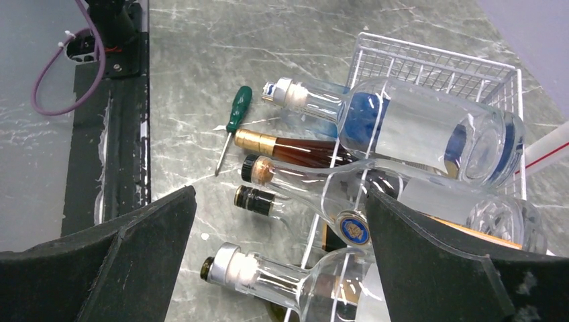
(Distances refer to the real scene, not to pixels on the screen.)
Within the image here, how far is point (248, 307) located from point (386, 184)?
242mm

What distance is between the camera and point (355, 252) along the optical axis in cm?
23.2

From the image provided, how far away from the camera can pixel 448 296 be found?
0.069 meters

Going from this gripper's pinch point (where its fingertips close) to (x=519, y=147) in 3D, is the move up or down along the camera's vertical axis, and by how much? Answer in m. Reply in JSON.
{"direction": "up", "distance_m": 0.029}

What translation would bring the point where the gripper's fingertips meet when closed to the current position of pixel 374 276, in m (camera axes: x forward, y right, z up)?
(0.070, 0.069, -0.070)

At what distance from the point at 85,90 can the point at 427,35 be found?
0.658 m

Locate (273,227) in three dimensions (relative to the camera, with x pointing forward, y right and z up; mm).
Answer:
(411, -23, -96)

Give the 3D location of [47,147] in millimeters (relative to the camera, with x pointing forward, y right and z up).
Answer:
(457, -384, 19)

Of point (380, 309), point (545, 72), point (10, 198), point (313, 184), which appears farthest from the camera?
point (545, 72)

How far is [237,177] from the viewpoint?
1.458 feet

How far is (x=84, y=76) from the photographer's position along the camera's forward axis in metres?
0.521

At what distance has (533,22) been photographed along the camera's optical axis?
535 millimetres

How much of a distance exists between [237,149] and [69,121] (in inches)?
11.28

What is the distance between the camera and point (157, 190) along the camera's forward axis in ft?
1.419

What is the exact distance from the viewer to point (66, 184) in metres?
0.429

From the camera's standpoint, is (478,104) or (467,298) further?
(478,104)

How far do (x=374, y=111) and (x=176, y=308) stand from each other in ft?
1.098

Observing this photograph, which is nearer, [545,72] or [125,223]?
[125,223]

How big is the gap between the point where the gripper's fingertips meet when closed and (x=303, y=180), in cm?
13.0

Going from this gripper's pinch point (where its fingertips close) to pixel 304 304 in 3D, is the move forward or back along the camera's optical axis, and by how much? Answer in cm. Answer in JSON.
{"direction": "forward", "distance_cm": 6.9}

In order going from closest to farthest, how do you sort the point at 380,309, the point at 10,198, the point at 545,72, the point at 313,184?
the point at 380,309 < the point at 313,184 < the point at 10,198 < the point at 545,72

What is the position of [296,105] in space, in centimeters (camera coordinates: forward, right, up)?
(31.6, 0.8, 5.8)

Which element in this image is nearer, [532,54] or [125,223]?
[125,223]

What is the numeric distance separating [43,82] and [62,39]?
0.357ft

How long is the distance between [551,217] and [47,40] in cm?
92.5

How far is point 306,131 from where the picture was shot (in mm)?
483

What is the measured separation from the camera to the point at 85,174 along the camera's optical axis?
43.7cm
